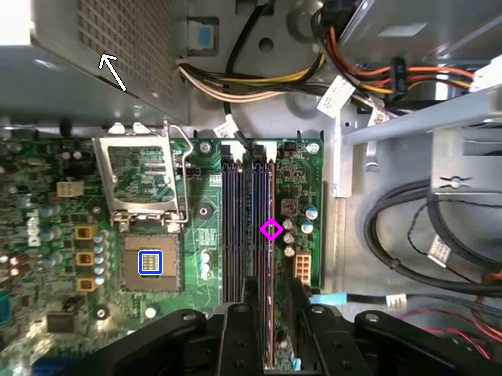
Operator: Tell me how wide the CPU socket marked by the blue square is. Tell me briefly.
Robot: Something like 4.1 cm.
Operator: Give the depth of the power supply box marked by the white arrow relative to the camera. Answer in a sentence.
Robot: The camera is 9.7 cm from the power supply box marked by the white arrow.
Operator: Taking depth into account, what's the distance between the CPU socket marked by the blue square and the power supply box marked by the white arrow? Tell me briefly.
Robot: 15.4 cm
